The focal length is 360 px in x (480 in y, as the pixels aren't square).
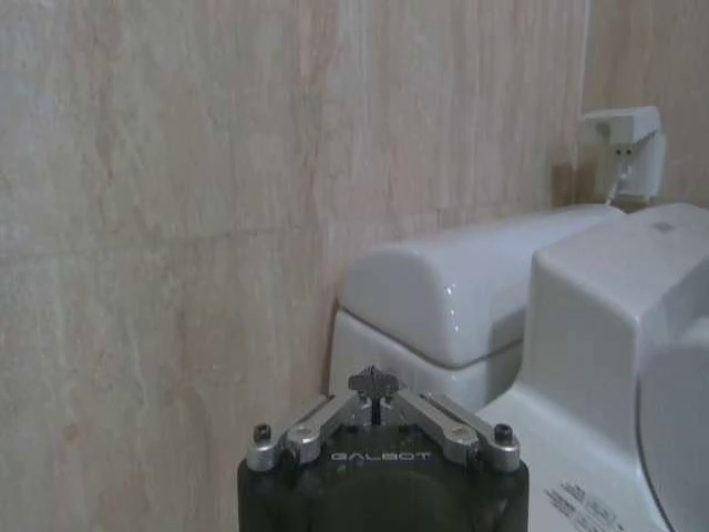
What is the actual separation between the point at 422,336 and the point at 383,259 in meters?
0.066

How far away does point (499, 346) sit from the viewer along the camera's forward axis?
290mm

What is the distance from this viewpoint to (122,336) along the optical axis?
0.277 metres

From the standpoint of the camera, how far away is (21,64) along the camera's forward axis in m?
0.235

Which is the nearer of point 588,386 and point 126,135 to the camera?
point 588,386

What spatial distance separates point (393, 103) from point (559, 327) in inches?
11.36

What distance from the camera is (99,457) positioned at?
27.2 cm

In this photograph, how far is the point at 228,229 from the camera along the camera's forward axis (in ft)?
1.060

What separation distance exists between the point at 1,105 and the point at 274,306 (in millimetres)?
219

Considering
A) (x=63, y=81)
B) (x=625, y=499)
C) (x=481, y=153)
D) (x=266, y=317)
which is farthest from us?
(x=481, y=153)

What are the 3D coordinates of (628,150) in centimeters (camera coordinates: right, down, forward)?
(51.5, -17.6, 68.2)

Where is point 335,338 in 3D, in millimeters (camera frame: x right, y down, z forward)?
(-25, 52, 377)

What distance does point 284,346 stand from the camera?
0.366 meters

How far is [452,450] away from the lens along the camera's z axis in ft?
0.407

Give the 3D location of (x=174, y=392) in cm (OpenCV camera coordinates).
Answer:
(-15.6, 7.6, 30.3)

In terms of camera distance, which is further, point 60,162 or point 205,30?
point 205,30

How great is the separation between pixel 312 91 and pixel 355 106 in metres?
0.055

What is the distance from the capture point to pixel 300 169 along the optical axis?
365 millimetres

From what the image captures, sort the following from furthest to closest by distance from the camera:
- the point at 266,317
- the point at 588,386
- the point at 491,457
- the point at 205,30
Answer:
the point at 266,317
the point at 205,30
the point at 588,386
the point at 491,457

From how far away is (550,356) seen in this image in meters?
0.238

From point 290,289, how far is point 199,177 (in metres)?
0.116

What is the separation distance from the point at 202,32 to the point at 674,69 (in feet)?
2.711

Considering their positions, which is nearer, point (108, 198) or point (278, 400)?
point (108, 198)
